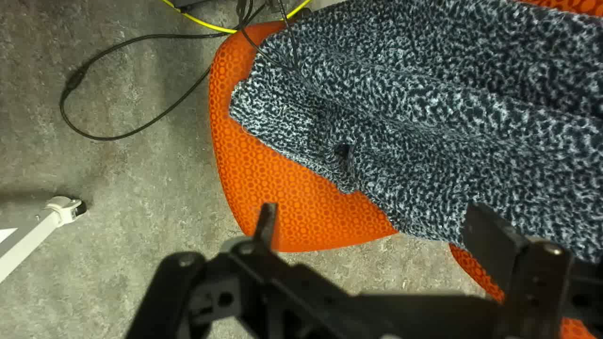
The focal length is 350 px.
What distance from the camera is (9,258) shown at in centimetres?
85.8

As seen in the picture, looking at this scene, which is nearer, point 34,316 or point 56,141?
point 56,141

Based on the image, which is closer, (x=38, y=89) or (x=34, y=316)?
(x=38, y=89)

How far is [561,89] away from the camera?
1.274ft

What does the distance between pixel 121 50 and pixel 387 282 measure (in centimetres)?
136.5

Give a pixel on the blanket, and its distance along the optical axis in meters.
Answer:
[424,117], 0.448 meters

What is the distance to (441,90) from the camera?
16.78 inches

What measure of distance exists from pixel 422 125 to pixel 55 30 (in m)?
1.130

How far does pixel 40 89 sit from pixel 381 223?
1.101 m

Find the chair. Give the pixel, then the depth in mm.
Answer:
[301, 207], 771 mm

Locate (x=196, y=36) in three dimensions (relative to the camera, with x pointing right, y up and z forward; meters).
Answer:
(-0.340, 0.426, 1.101)

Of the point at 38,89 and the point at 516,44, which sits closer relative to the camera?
the point at 516,44

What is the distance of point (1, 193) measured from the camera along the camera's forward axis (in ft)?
3.783

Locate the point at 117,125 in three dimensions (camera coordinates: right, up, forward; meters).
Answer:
(-0.614, 0.150, 1.140)

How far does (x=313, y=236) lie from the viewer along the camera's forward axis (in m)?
0.785

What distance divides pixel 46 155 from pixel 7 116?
15.6 cm

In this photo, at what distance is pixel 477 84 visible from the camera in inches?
18.68

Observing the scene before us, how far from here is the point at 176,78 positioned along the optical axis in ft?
3.699

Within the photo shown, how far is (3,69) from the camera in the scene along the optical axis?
104.7 cm

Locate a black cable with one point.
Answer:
(104, 138)
